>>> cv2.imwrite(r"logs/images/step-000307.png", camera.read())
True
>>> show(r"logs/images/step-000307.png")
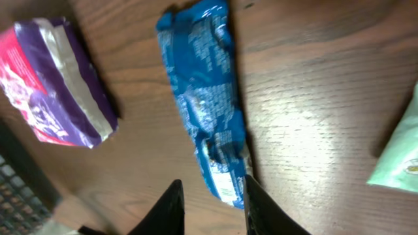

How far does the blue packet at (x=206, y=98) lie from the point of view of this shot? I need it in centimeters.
15.7 centimetres
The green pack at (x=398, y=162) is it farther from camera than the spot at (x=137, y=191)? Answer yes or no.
No
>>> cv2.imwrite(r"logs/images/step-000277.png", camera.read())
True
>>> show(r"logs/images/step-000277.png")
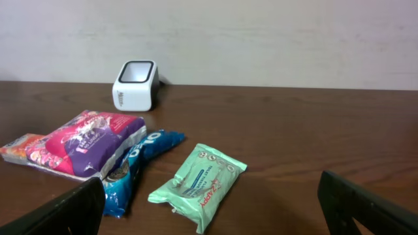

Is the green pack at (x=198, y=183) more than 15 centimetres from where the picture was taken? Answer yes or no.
Yes
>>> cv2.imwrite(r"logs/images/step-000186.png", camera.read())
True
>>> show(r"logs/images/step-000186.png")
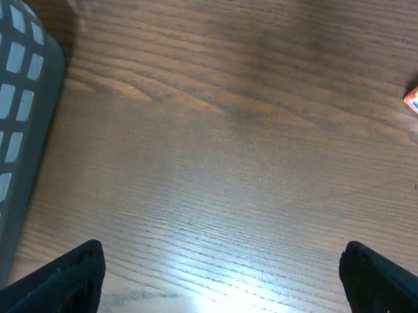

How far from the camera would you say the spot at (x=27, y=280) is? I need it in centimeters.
6.9 centimetres
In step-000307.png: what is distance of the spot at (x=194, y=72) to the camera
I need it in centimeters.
15.1 centimetres
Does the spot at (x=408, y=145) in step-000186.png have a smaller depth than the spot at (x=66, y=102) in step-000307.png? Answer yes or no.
No
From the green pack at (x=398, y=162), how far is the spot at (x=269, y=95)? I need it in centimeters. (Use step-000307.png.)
9.3 centimetres
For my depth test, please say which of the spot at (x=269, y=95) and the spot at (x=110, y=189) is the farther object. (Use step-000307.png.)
The spot at (x=110, y=189)
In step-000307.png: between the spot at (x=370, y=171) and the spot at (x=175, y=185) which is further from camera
The spot at (x=370, y=171)
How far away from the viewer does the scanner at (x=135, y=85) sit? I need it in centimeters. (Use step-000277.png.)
46.6 centimetres
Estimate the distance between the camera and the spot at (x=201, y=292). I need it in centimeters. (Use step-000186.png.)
27.7 centimetres
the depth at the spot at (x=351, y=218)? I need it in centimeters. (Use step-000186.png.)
25.5 centimetres
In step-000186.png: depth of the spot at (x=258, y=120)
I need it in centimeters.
26.8 centimetres
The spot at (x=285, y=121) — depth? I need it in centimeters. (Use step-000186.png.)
26.4 centimetres
